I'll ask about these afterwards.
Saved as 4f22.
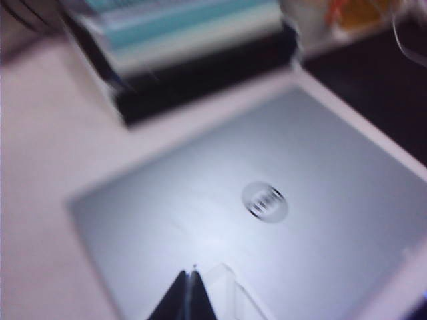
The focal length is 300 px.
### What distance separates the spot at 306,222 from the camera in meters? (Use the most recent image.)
0.286 meters

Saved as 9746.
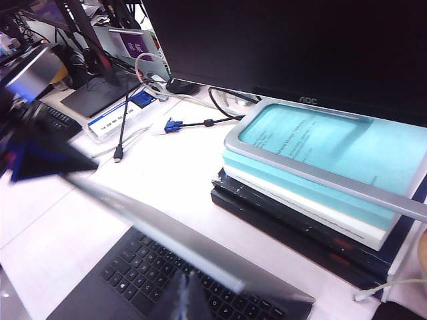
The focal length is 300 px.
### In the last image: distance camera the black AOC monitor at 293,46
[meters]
0.335 meters

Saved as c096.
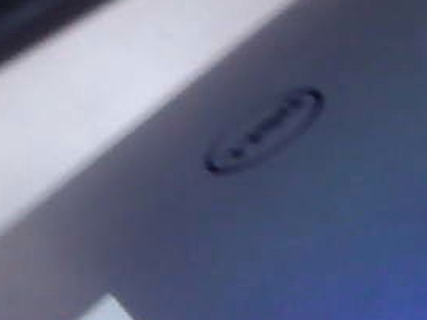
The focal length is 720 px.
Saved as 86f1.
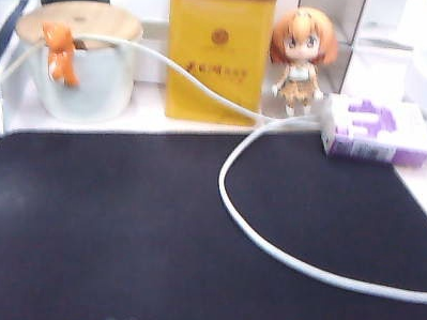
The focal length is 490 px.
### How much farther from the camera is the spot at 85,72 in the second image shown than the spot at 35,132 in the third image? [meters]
0.831 meters

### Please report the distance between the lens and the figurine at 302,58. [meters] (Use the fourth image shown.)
0.425 meters

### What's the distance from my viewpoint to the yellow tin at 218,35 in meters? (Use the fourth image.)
0.395 meters

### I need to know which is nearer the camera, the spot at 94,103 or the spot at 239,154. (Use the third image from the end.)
The spot at 239,154

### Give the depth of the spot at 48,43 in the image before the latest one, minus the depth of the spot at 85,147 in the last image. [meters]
-0.063 meters

